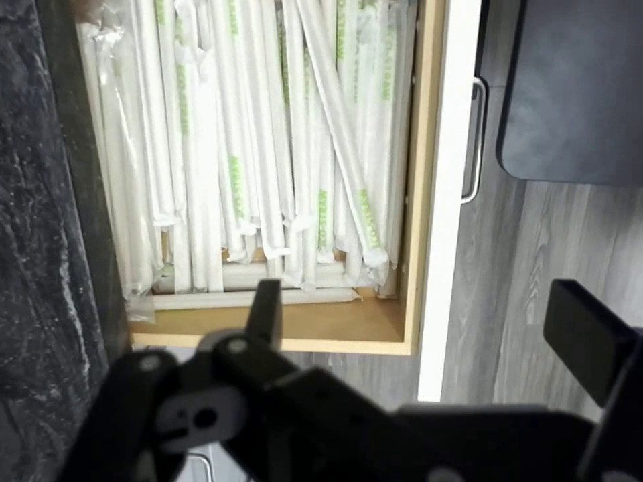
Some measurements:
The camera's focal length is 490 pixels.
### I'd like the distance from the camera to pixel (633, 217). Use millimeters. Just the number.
1229

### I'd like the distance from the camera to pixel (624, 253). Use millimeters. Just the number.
1266

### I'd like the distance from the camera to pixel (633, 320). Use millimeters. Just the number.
1340

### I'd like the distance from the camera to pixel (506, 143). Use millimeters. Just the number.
364

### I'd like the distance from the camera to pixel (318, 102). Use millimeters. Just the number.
408

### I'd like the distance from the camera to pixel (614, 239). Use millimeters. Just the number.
1255

